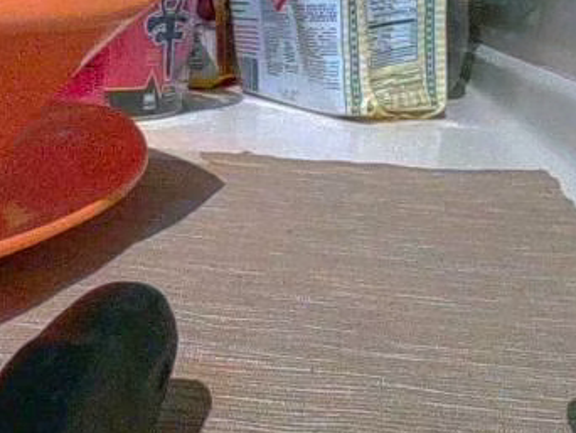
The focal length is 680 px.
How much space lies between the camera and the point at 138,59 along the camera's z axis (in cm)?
36.5

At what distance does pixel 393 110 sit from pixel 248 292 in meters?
0.256

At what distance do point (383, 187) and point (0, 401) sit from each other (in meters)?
0.199

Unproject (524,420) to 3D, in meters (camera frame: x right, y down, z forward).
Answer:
(0.042, 0.036, 0.115)

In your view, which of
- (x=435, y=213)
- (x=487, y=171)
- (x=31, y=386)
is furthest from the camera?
(x=487, y=171)

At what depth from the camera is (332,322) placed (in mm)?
149

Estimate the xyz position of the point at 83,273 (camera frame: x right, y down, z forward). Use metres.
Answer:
(-0.050, 0.014, 0.170)

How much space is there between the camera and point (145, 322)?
0.089 m

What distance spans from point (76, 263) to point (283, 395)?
77 millimetres

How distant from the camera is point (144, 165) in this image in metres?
0.199

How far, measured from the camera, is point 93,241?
0.623 ft

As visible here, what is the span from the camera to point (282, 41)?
42.2 centimetres

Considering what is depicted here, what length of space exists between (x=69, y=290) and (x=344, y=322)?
6.4 centimetres

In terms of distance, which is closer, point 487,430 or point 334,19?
point 487,430

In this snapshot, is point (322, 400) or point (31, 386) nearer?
point (31, 386)

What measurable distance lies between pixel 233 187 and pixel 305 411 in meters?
0.138

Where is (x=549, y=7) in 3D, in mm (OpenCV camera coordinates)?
(156, -124, 404)

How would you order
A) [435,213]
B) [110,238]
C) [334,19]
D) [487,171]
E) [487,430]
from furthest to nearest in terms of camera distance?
[334,19], [487,171], [435,213], [110,238], [487,430]

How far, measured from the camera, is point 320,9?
0.384 m

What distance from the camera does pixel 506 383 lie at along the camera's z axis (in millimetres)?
126

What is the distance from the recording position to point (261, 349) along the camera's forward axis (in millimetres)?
137

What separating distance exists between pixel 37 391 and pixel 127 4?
4.96 inches
